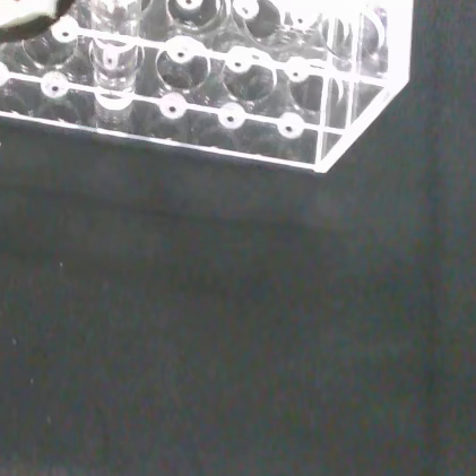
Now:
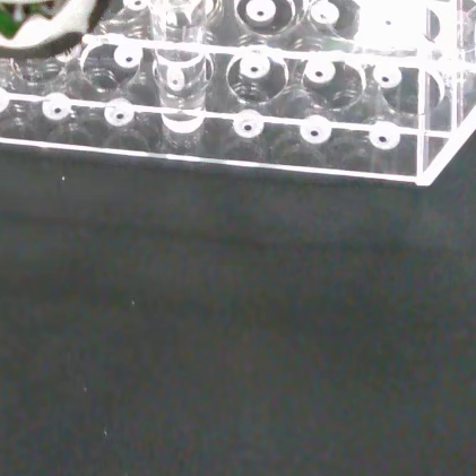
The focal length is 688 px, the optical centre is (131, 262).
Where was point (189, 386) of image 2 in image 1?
[108, 341]
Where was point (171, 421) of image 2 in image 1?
[91, 371]
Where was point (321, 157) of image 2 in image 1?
[235, 140]
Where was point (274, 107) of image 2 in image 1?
[196, 94]
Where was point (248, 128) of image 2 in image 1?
[172, 109]
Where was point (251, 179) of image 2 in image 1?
[173, 156]
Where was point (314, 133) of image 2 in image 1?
[230, 119]
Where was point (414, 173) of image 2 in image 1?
[313, 161]
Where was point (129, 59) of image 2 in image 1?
[65, 34]
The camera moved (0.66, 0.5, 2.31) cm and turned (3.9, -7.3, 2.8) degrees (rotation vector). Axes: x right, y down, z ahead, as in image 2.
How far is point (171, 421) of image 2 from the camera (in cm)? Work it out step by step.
Same point in image 1: (91, 371)
Lens distortion: small
Corrected for the turn = (91, 371) rotated by (-3.9, 7.3, -2.8) degrees = (185, 420)
Parallax in x = 185 - 171 = 14 px
Pixels from centre = 185 - 131 = 54 px
Depth = (focal length * move right - pixels from centre * move ahead) / parallax = (688 * 0.66 - 54 * 2.31) / 14 = (454.08 - 124.74) / 14 = 329.34 / 14 = 23.5 cm
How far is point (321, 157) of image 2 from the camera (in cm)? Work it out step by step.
Same point in image 1: (235, 140)
Lens distortion: small
Corrected for the turn = (235, 140) rotated by (-3.9, 7.3, -2.8) degrees = (320, 178)
Parallax in y = 178 - 157 = 21 px
Pixels from centre = 178 - 262 = -84 px
Depth = (focal length * move down - pixels from centre * move ahead) / parallax = (688 * 0.5 - (-84) * 2.31) / 21 = (344 - (-194.04)) / 21 = 538.04 / 21 = 25.6 cm
